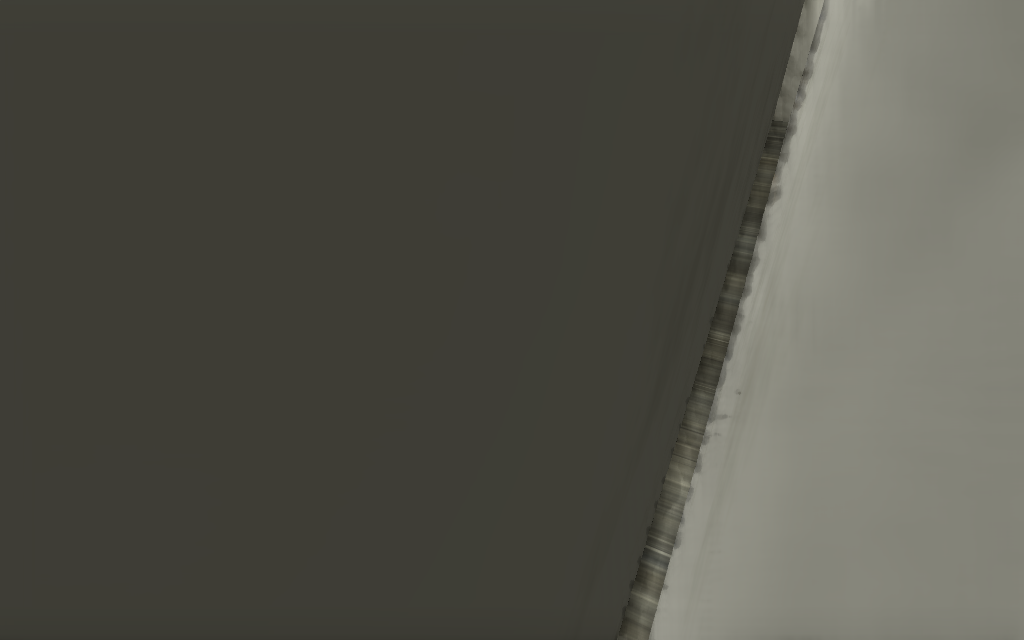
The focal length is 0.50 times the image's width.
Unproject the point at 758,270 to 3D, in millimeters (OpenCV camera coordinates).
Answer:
(622, -125, 1337)

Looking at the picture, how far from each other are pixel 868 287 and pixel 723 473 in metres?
0.481

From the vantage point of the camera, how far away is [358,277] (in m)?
0.088

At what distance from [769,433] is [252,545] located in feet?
1.084

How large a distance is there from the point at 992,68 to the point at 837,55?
0.696 metres

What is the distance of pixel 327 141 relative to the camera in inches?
2.91

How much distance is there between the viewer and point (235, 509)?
76 millimetres

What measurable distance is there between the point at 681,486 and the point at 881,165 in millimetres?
2165

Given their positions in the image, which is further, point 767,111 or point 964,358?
point 767,111

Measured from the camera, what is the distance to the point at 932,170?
15.7cm

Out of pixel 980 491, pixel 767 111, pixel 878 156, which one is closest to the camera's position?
pixel 980 491

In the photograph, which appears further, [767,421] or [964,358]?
[767,421]

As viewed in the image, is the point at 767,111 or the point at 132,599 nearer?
the point at 132,599

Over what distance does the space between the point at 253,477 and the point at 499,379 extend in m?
0.088

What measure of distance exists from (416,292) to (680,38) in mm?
236

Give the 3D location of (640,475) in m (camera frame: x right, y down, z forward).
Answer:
(0.198, 0.240, 0.818)

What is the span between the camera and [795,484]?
8.71 inches

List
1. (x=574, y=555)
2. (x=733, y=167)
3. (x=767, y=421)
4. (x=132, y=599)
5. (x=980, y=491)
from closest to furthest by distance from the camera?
(x=132, y=599) < (x=980, y=491) < (x=767, y=421) < (x=574, y=555) < (x=733, y=167)

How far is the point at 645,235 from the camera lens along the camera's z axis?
32.0cm

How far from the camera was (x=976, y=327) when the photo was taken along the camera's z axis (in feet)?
0.335

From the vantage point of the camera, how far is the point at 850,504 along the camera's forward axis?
0.478 feet

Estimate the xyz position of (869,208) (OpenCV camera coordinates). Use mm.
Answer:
(155, -48, 229)

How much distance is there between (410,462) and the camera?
4.76 inches
